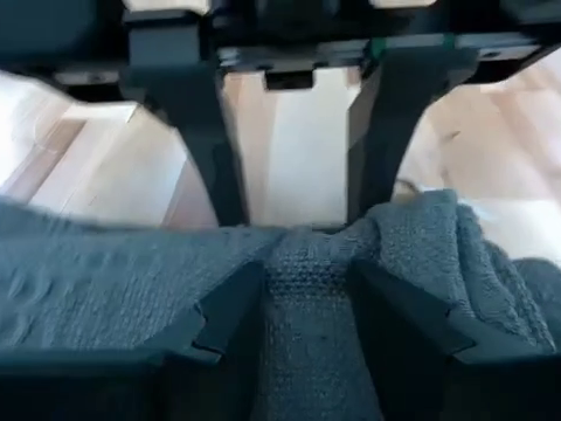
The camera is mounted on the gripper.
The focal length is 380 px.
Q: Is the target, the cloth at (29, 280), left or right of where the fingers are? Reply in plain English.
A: To reach the cloth at (29, 280), the hand has to go left.
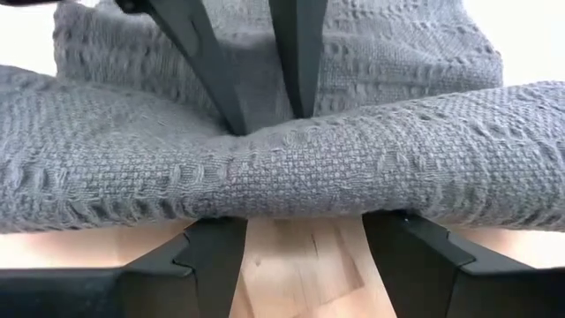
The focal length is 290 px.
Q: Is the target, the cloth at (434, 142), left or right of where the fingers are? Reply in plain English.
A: To reach the cloth at (434, 142), the hand has to go right.
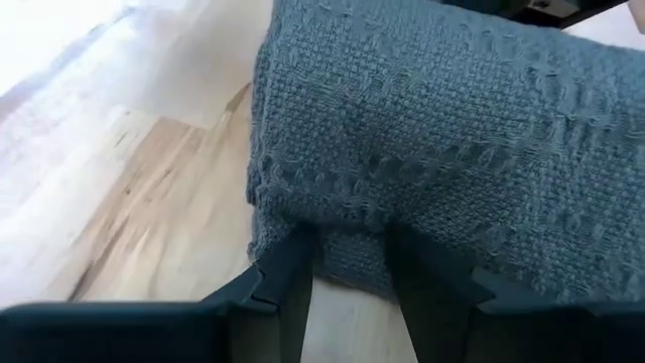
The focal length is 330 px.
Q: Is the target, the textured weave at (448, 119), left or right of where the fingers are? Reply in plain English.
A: To reach the textured weave at (448, 119), the hand has to go right.
